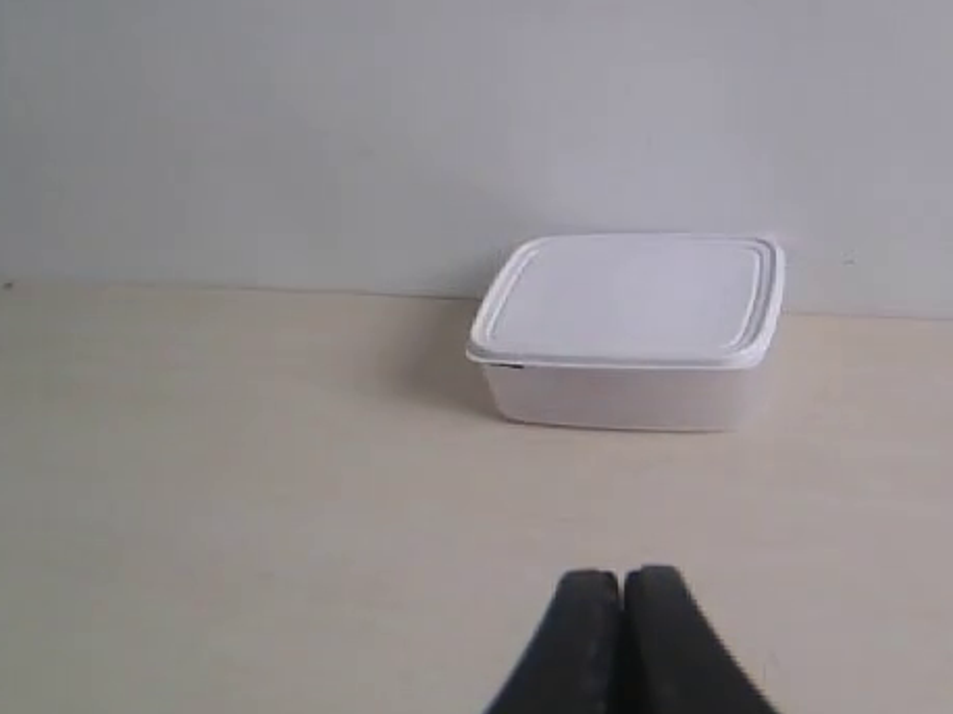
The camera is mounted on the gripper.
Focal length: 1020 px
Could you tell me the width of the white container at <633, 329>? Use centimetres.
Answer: ~19.4cm.
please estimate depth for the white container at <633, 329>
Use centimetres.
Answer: ~63.1cm.
